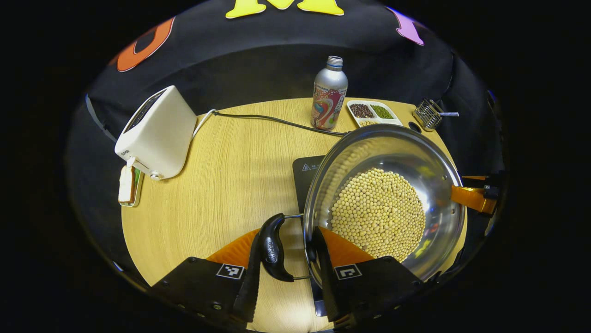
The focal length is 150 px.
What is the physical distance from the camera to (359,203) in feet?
0.61

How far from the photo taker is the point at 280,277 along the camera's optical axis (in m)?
0.09

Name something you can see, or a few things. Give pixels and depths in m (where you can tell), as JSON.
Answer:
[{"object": "wooden table", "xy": [231, 184], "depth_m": 0.257}, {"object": "pot", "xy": [385, 203], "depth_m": 0.184}, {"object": "white toaster", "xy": [156, 134]}]

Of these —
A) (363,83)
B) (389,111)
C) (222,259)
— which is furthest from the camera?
(363,83)

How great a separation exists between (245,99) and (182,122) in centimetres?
21.7

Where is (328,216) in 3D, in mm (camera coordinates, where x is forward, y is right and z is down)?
(180, 46, 70)

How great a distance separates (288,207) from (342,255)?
0.520 ft

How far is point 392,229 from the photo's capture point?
0.534ft

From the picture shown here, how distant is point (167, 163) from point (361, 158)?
13.64 inches

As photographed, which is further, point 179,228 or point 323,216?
point 179,228

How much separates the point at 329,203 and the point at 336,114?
0.19 m

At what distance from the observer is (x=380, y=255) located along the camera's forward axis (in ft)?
0.47

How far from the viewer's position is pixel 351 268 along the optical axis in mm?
62

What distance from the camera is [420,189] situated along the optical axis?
0.18 metres

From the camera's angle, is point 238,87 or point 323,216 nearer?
point 323,216

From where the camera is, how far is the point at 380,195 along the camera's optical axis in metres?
0.19

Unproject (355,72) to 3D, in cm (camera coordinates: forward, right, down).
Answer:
(37.6, 21.4, -37.7)

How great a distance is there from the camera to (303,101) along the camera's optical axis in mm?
376
